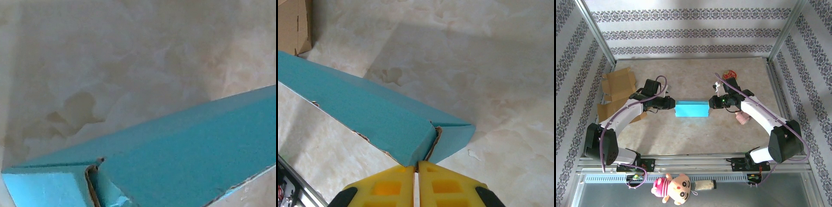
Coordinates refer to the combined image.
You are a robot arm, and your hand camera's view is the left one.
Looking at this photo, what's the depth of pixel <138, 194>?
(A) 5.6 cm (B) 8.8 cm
(B) 8.8 cm
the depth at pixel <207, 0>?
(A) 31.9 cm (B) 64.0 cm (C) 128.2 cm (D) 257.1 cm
(A) 31.9 cm
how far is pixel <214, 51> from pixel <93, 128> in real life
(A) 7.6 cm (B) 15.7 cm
(B) 15.7 cm
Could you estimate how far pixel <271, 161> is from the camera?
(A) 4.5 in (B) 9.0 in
(A) 4.5 in
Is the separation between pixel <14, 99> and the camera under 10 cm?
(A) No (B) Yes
(A) No
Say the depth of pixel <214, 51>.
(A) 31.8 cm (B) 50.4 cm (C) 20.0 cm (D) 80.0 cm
(A) 31.8 cm
